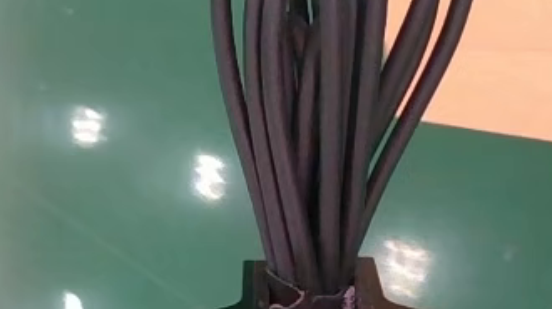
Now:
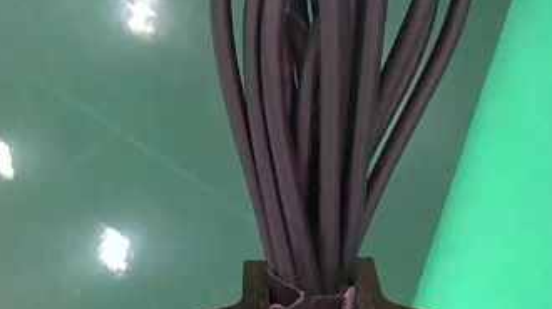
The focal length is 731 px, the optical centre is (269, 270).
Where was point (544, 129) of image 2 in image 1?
out of view
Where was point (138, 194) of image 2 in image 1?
out of view
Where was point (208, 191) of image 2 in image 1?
out of view
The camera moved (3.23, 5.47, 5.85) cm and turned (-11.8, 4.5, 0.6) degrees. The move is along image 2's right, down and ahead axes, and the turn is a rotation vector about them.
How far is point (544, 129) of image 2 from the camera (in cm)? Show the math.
In image 1: out of view, so can't triangulate
Depth by eye ~ 37.6 cm
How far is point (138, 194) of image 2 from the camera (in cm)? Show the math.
In image 1: out of view, so can't triangulate
Depth by eye ~ 64.3 cm
